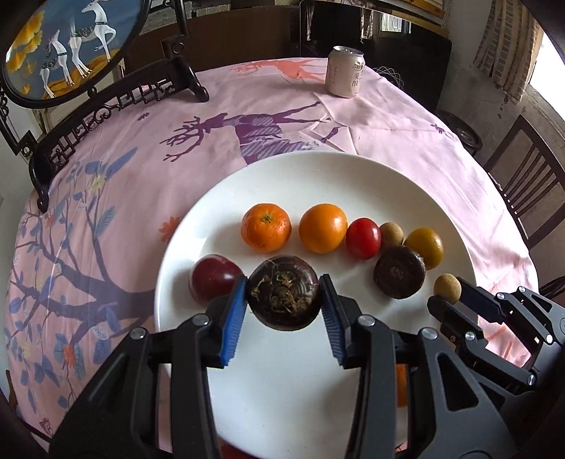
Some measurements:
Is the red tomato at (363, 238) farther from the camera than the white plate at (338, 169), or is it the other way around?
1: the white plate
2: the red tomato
1
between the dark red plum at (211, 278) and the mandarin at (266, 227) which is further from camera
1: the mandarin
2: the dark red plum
1
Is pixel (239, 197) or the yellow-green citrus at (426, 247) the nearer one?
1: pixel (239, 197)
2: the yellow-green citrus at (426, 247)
2
